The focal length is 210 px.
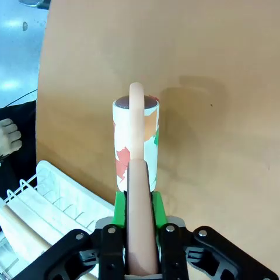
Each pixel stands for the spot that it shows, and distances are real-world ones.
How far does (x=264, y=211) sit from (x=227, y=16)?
0.806ft

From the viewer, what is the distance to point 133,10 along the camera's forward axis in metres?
0.210

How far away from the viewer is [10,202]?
306 mm

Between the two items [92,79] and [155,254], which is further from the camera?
[92,79]

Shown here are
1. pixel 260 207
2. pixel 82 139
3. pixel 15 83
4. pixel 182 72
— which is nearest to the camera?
pixel 182 72

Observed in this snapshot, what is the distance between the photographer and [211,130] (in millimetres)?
232

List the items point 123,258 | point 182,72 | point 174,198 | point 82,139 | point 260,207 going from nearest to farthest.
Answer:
point 123,258, point 182,72, point 260,207, point 174,198, point 82,139

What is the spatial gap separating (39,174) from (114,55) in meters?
0.262

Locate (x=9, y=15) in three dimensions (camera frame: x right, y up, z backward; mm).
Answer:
(-1034, 975, -1225)

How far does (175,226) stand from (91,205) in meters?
0.272

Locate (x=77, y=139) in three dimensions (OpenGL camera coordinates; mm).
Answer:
(-103, 2, -341)

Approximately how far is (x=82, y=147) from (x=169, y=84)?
0.614 feet

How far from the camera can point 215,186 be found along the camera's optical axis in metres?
0.262

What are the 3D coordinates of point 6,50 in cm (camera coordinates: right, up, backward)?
(-111.1, 74.2, -138.8)

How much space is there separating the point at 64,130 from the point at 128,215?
269 millimetres

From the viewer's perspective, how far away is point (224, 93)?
20.6cm

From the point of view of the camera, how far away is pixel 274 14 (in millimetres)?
146

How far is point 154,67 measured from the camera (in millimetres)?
230

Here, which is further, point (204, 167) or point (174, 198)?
point (174, 198)

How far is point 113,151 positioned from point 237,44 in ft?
0.740

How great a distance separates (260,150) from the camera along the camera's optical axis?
0.212m

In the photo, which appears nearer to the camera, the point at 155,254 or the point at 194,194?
the point at 155,254

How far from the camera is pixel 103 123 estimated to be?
0.991 feet
